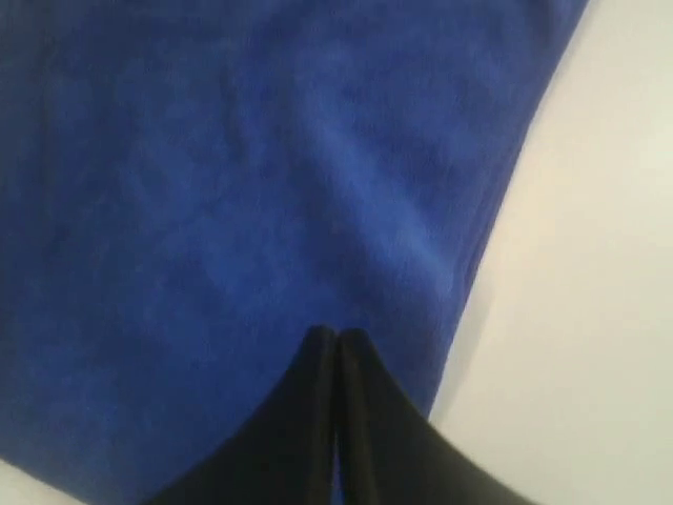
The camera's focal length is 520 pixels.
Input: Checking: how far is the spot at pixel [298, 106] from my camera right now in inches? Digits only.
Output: 9.2
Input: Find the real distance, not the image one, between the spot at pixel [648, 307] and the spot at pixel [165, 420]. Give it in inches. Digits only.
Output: 7.8
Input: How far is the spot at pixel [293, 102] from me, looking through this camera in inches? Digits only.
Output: 9.2
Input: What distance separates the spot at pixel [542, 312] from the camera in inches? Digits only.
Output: 8.3
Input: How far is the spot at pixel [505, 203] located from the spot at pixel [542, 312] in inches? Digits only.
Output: 1.9
